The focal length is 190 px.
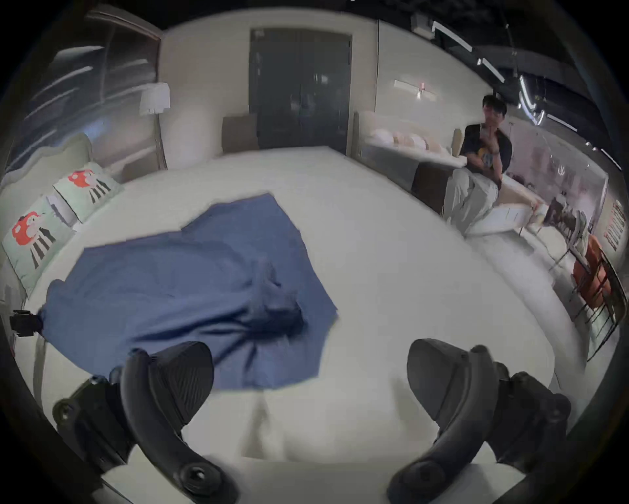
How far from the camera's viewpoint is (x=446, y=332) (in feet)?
0.584

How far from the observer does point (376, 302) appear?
0.706 ft

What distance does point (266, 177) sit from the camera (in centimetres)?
58.4

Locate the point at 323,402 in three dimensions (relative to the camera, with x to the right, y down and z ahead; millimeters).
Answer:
(8, 130, 128)

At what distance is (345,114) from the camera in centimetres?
227.0

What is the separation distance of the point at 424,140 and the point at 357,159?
1153 millimetres

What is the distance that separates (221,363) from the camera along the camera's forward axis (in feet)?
0.469

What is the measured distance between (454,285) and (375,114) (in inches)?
115.80

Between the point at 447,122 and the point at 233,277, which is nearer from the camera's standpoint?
the point at 233,277

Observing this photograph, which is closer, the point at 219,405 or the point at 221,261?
the point at 219,405

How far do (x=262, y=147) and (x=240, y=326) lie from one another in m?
2.780

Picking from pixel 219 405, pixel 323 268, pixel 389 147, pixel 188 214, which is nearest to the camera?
pixel 219 405

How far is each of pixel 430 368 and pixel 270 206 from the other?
38.5 centimetres

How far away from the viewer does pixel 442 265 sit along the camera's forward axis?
270 millimetres

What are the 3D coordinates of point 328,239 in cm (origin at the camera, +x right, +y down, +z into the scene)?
(2.4, -2.3, 31.4)

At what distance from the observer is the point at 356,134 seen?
2378mm

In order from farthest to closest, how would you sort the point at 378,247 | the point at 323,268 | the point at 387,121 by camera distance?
1. the point at 387,121
2. the point at 378,247
3. the point at 323,268

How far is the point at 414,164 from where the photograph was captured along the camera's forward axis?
1446 millimetres

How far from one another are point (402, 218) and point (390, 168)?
1.781 metres

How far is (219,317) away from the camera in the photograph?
0.164m

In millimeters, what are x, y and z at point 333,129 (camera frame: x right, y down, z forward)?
(292, -1851, 2396)

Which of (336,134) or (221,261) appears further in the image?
(336,134)

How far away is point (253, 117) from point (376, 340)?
1.999 meters
